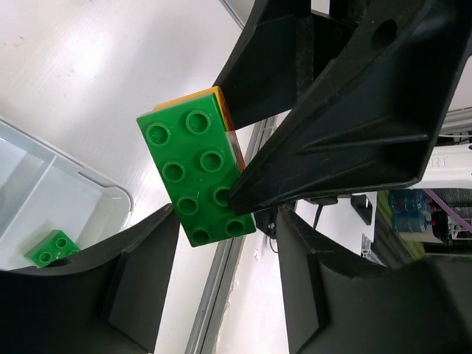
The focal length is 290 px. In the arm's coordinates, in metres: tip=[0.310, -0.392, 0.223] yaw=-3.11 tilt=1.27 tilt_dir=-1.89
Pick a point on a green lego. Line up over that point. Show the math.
Green lego: pixel (194, 156)
Spot straight below the gripper: (224, 212)
Offset right in the picture ≈ -0.035 m
Offset up in the picture ≈ 0.017 m
Picture right, in the arm's axes = (cos(yaw), sin(yaw)) = (cos(-3.11), sin(-3.11)) = (-1.000, -0.032)
Picture up, in the arm's axes = (-sin(yaw), cos(yaw)) = (0.032, -1.000)
Move = offset right * picture right + offset up * picture up = -0.035 * (-1.000, -0.032) + 0.017 * (0.032, -1.000) = (0.036, -0.016) m
Target = tip + move = (0.310, -0.392) + (0.036, -0.016) = (0.346, -0.408) m
Length of the move = sqrt(0.036^2 + (-0.016)^2) = 0.039 m
Lined up already (within 0.02 m)? 0.039 >= 0.02, so no
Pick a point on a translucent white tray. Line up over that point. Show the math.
Translucent white tray: pixel (49, 193)
Spot straight below the gripper: (224, 212)
Offset right in the picture ≈ -0.030 m
Offset up in the picture ≈ 0.030 m
Picture right, in the arm's axes = (cos(yaw), sin(yaw)) = (cos(-3.11), sin(-3.11)) = (-1.000, -0.032)
Picture up, in the arm's axes = (-sin(yaw), cos(yaw)) = (0.032, -1.000)
Move = offset right * picture right + offset up * picture up = -0.030 * (-1.000, -0.032) + 0.030 * (0.032, -1.000) = (0.031, -0.029) m
Target = tip + move = (0.310, -0.392) + (0.031, -0.029) = (0.341, -0.421) m
Length of the move = sqrt(0.031^2 + (-0.029)^2) = 0.042 m
Lined up already (within 0.02 m)? 0.042 >= 0.02, so no
